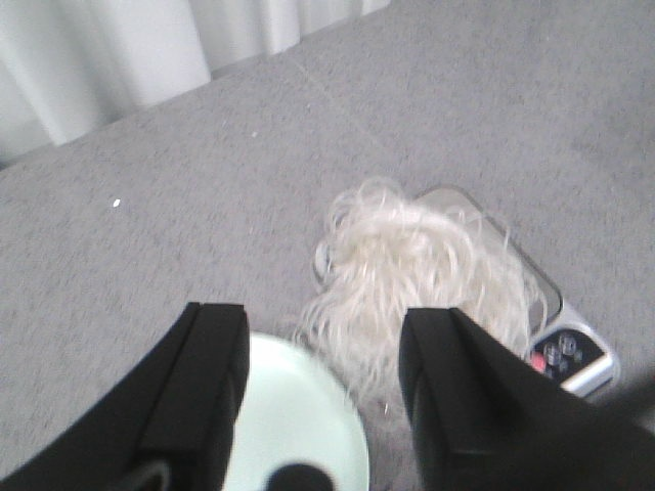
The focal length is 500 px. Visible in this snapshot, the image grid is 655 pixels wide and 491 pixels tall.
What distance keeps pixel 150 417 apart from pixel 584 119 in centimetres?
55.8

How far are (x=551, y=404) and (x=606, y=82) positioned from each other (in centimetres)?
58.7

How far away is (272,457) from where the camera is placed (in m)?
0.34

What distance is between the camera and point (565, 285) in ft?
1.37

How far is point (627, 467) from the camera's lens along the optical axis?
6.3 cm

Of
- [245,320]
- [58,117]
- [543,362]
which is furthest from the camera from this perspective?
[58,117]

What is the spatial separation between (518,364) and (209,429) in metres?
0.05

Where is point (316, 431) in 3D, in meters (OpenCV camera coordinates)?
(-0.008, 0.144, 0.349)

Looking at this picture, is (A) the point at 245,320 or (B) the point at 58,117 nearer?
(A) the point at 245,320

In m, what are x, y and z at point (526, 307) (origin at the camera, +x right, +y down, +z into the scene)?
(0.132, 0.056, 0.337)

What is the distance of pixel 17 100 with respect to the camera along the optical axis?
481 millimetres

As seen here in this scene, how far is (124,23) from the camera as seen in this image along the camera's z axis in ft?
1.60

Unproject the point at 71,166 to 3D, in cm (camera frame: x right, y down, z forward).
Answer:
(-25.4, -5.6, 50.0)

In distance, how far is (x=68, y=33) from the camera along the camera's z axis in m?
0.47

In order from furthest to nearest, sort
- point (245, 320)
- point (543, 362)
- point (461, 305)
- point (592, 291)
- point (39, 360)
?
point (592, 291) → point (39, 360) → point (543, 362) → point (461, 305) → point (245, 320)

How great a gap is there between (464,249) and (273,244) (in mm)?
182

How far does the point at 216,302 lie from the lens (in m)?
0.42

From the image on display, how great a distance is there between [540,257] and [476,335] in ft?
1.22

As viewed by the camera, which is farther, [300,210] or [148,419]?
[300,210]

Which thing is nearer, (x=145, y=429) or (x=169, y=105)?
(x=145, y=429)

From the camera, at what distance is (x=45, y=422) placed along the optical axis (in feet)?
1.18

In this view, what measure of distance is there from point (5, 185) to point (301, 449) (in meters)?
0.38

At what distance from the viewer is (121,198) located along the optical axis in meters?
0.47
